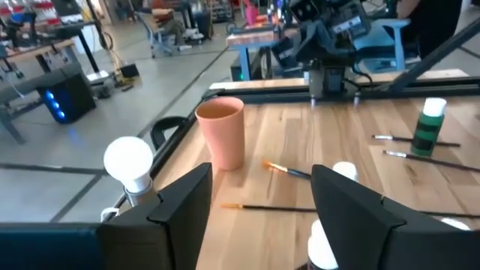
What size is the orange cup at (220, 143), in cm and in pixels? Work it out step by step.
True size ~ 13.6 cm
Opposite edges: (219, 97), (221, 169)
Size in the image = sqrt((221 - 219)**2 + (169 - 97)**2) = 72 px
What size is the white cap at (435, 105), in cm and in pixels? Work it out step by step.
True size ~ 3.0 cm
Opposite edges: (435, 97), (435, 116)
Size in the image = 116 - 97 = 19 px
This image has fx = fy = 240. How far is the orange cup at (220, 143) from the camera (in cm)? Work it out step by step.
Distance = focal length * true size / size in the image = 240 * 13.6 / 72 = 45.3 cm
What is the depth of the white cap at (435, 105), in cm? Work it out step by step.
Distance = focal length * true size / size in the image = 240 * 3.0 / 19 = 37.9 cm
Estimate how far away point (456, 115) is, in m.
0.512
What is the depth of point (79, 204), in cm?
170.6
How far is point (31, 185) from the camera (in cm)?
198.6
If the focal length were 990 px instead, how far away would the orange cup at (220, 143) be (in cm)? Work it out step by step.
Distance = focal length * true size / size in the image = 990 * 13.6 / 72 = 187.0 cm
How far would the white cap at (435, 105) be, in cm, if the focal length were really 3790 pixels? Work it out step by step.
Distance = focal length * true size / size in the image = 3790 * 3.0 / 19 = 598.4 cm
